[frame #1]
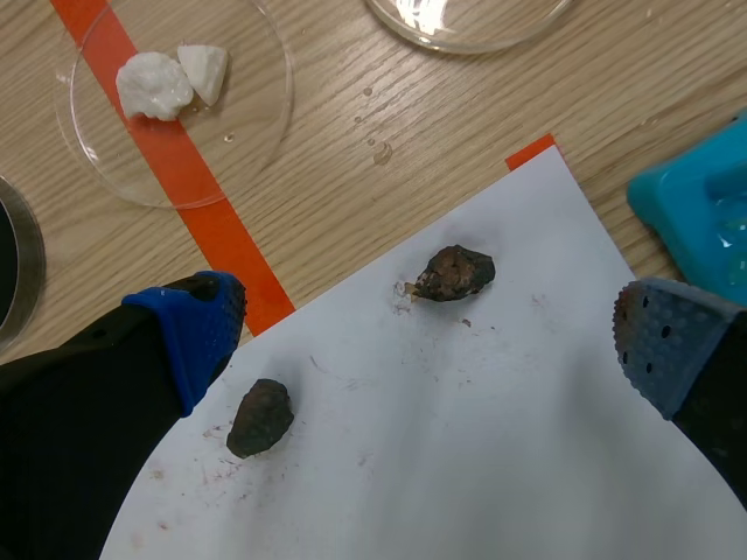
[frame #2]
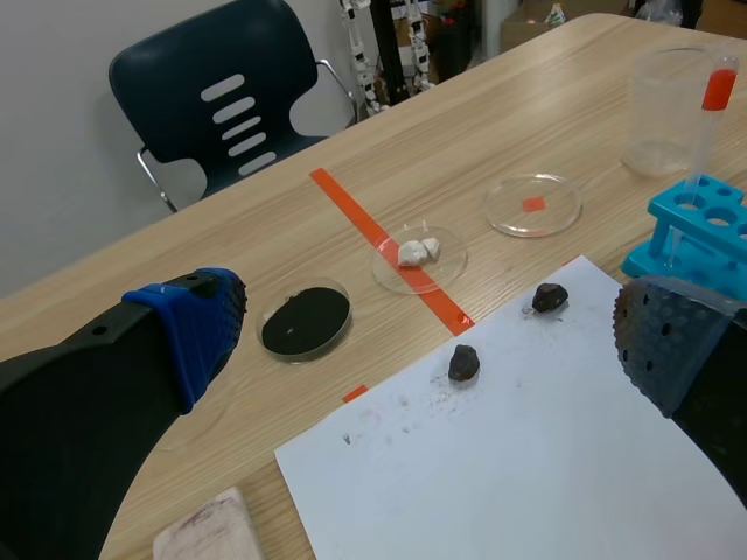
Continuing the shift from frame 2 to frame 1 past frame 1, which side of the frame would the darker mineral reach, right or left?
left

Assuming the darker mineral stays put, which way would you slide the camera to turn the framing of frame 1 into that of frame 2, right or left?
left

